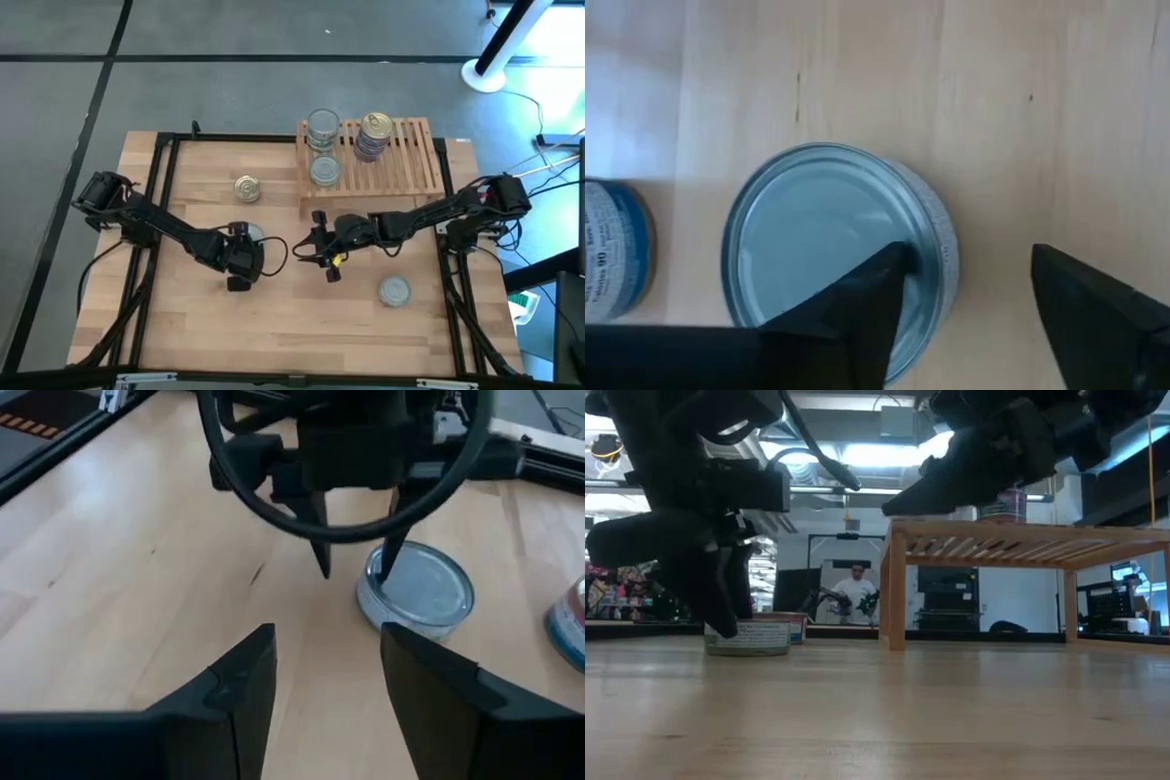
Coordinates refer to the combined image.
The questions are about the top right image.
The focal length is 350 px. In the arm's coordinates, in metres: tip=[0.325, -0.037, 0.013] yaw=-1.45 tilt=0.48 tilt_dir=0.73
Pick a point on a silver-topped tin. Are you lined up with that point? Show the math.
Silver-topped tin: at (837, 255)
Where the gripper would land: (968, 253)
Gap right in the image ≈ -0.036 m
Gap up in the image ≈ 0.001 m
Image right, in the arm's axes = (cos(yaw), sin(yaw)) = (cos(-1.45), sin(-1.45)) = (0.121, -0.993)
Image up, in the arm's axes = (-sin(yaw), cos(yaw)) = (0.993, 0.121)
Move = gap right * image right + gap up * image up = -0.036 * (0.121, -0.993) + 0.001 * (0.993, 0.121) = (-0.003, 0.036) m
Goal = tip + move = (0.325, -0.037) + (-0.003, 0.036) = (0.322, -0.001) m
Distance to move = sqrt((-0.003)^2 + 0.036^2) = 0.036 m
Lined up (within 0.02 m)? 0.036 >= 0.02, so no
